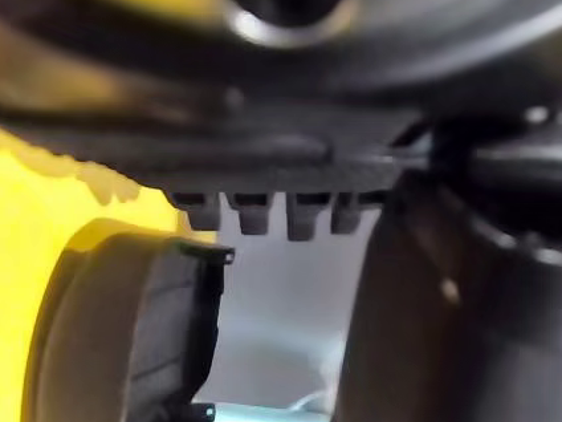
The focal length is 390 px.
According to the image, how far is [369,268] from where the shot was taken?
0.070 meters

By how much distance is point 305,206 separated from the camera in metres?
0.120

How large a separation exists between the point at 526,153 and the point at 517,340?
2.3cm

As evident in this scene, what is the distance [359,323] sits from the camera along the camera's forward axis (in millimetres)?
70

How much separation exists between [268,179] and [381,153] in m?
0.023

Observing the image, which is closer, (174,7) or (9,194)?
(174,7)

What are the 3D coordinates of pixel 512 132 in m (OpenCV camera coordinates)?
(0.030, -0.010, 0.053)

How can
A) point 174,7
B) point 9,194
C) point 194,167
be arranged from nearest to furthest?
point 174,7 → point 194,167 → point 9,194

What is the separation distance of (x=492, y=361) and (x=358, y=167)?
3.7 centimetres

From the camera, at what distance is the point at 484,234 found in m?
0.045

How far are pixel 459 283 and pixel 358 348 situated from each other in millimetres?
27

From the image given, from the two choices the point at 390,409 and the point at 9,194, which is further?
the point at 9,194

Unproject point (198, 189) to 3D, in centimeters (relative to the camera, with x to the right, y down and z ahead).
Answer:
(-1.9, -0.5, 9.0)

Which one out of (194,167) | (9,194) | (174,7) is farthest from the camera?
(9,194)

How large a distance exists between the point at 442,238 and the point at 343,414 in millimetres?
40

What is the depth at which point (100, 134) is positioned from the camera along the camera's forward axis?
0.059 meters

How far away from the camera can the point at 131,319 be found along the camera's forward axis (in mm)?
172

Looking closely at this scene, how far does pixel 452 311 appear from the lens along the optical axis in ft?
0.152

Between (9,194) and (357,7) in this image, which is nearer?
(357,7)

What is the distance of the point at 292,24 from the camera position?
0.049 meters

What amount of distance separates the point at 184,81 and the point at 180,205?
77 mm

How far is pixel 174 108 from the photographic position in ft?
0.174

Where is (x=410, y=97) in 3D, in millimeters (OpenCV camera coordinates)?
(16, -14, 51)
